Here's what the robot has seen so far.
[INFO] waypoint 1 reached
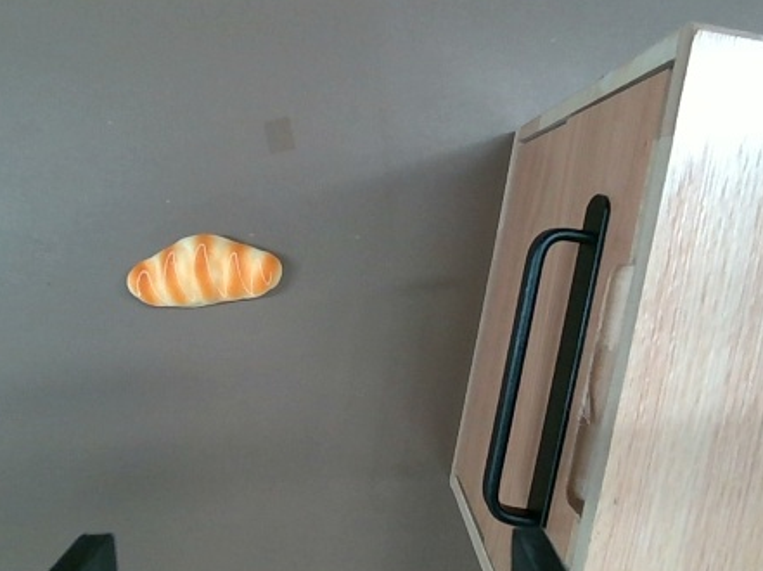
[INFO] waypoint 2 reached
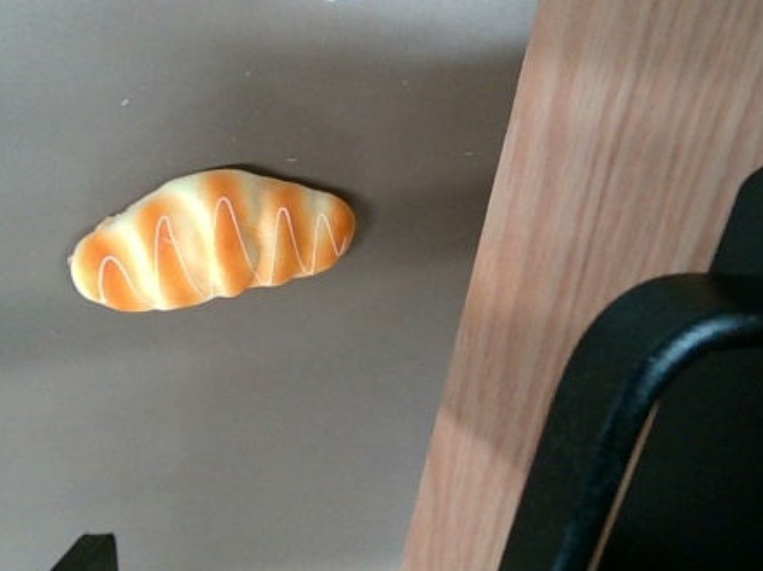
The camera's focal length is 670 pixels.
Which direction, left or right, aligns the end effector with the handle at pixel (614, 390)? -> right
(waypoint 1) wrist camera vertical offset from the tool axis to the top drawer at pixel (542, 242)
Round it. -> up by 5 cm
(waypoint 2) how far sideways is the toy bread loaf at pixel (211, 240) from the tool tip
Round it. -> left by 5 cm
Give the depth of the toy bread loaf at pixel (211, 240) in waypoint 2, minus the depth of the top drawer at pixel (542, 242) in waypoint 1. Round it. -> -6 cm
